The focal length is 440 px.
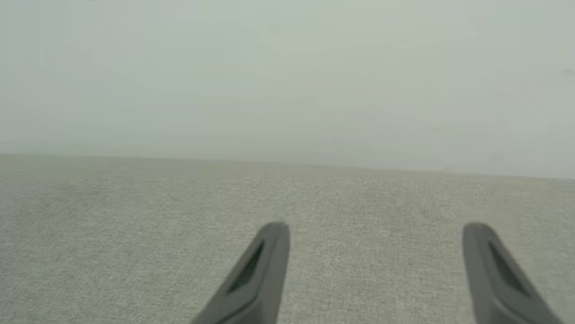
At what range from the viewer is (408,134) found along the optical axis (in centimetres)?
64.1

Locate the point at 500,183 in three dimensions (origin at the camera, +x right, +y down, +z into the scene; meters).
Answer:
(0.225, 0.020, 0.438)

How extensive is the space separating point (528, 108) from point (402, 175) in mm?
245

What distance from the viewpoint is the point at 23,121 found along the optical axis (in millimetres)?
833

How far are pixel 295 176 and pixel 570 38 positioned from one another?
0.39 m

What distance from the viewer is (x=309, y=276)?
329 millimetres

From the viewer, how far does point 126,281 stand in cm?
35.2

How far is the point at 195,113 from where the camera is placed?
72.8cm

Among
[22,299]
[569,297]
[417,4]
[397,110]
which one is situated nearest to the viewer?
[569,297]

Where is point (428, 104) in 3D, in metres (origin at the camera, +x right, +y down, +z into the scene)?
(0.199, -0.083, 0.612)

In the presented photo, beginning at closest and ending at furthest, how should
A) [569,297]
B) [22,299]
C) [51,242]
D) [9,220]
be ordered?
[569,297]
[22,299]
[51,242]
[9,220]

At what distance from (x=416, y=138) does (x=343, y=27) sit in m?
0.19

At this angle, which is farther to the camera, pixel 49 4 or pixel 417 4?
pixel 49 4

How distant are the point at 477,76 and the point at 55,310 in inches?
21.03

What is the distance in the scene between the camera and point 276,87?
669 millimetres

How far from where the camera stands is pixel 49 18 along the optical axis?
72.6 centimetres

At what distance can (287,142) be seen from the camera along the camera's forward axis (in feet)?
2.31

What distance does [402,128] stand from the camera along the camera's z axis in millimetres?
639

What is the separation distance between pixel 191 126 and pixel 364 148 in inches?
10.91

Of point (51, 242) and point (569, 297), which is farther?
point (51, 242)

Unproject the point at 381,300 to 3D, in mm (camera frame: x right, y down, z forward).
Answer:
(66, 97, 298)

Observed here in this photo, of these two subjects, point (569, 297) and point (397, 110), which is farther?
point (397, 110)
